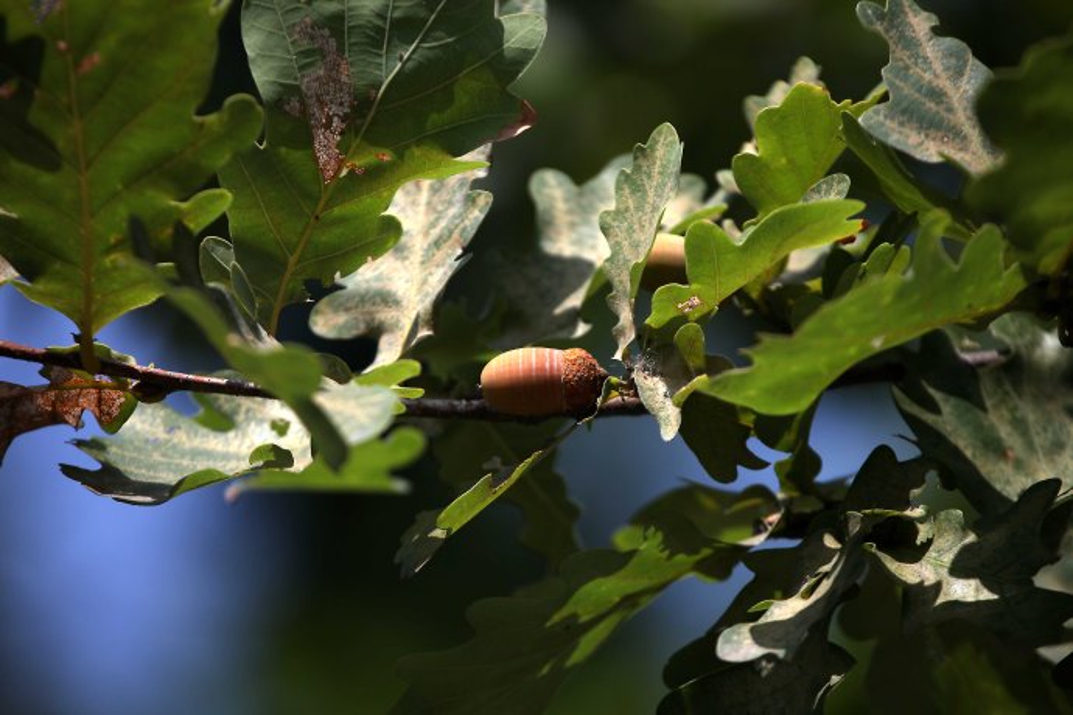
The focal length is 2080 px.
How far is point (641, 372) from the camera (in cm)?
43.8
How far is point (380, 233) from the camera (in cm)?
46.7
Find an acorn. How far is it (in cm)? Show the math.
Location: (543, 381)
Edges: (481, 383), (605, 378)
Apparent span = √((605 − 481)² + (383 − 378)²) = 124 px
True span ≈ 2.7 cm
Depth = focal length × true span / apparent span = 2080 × 2.7 / 124 = 45.3 cm
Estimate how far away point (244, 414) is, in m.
0.495
